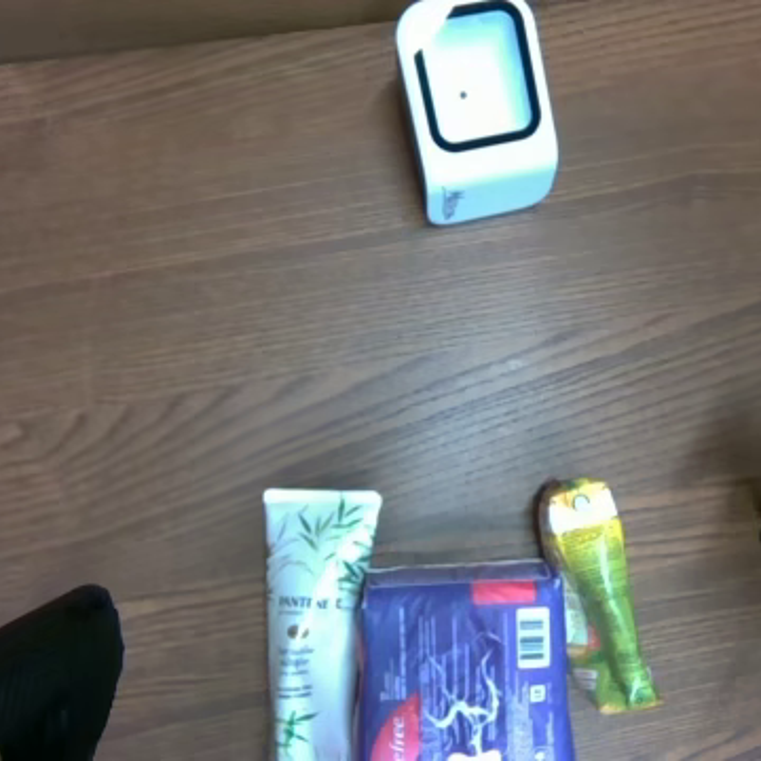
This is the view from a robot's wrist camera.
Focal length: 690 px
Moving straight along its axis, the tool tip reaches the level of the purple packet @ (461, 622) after 220 mm.
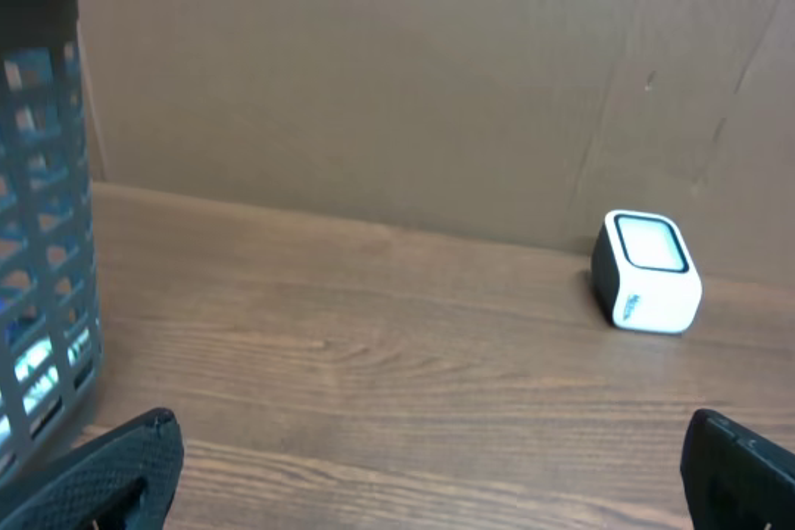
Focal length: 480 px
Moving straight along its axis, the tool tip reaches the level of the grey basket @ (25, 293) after 125 mm.
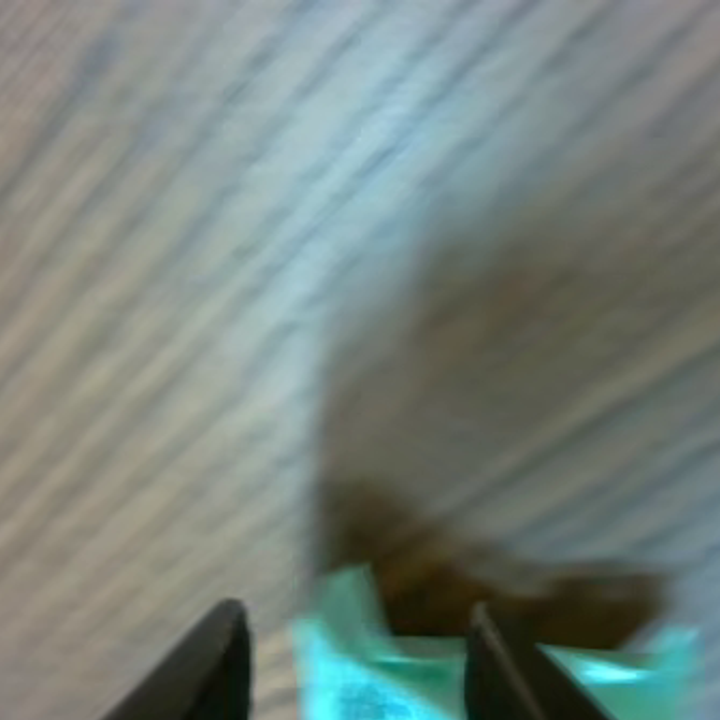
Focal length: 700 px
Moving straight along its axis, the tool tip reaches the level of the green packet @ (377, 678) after 39 mm.
